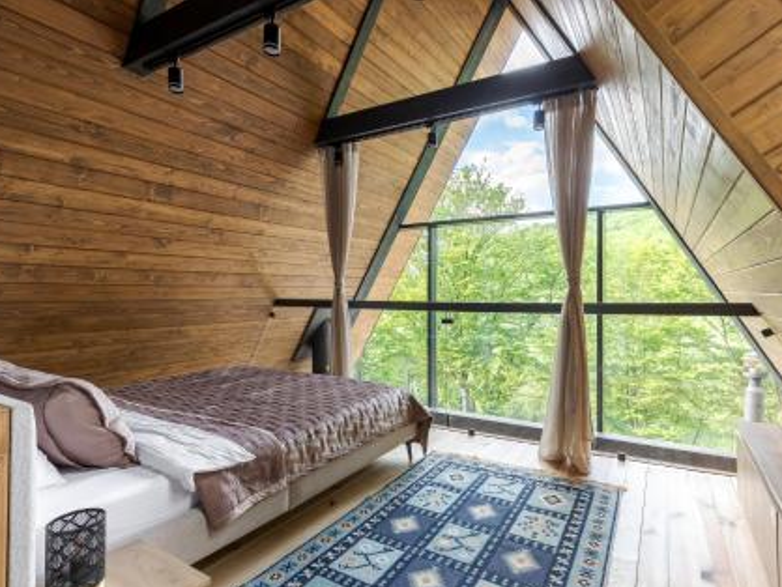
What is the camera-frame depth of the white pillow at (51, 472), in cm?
150.2
